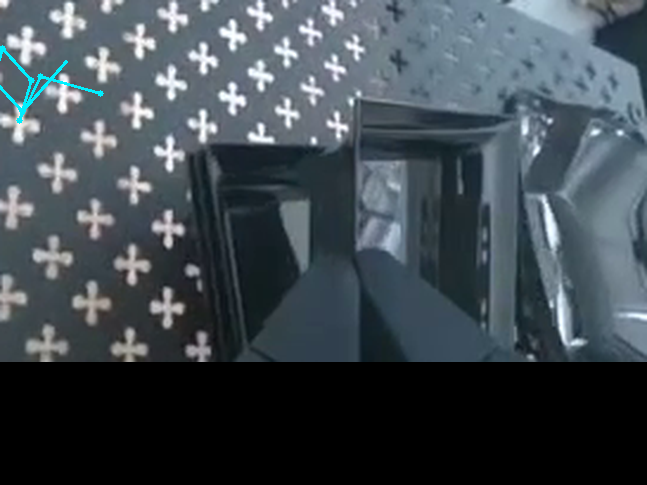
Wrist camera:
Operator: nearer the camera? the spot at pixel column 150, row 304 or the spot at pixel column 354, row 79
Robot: The spot at pixel column 150, row 304
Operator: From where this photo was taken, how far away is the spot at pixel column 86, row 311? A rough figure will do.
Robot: 137 millimeters
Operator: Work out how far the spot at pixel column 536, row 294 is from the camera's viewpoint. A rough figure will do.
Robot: 202 millimeters
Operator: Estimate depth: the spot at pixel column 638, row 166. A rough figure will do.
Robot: 234 millimeters
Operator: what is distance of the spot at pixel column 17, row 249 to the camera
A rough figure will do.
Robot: 131 millimeters
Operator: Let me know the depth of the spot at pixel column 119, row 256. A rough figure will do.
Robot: 144 millimeters
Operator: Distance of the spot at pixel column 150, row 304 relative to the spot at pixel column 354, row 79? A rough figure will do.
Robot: 83 millimeters
